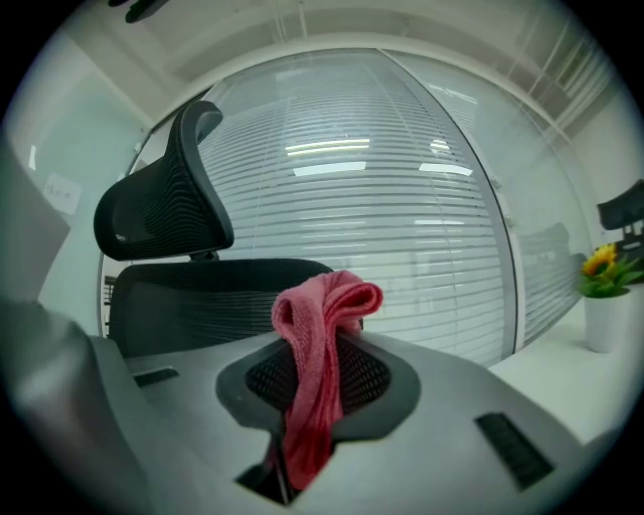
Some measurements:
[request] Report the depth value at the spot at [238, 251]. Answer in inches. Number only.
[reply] 11.5
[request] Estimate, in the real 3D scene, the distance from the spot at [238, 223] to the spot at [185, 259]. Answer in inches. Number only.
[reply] 6.3
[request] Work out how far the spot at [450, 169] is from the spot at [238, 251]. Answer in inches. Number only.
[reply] 19.6
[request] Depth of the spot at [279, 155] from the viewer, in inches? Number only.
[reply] 13.0
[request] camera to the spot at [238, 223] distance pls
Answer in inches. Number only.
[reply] 12.1
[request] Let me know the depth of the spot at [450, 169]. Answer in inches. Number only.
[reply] 10.1
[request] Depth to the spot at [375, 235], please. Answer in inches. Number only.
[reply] 10.4
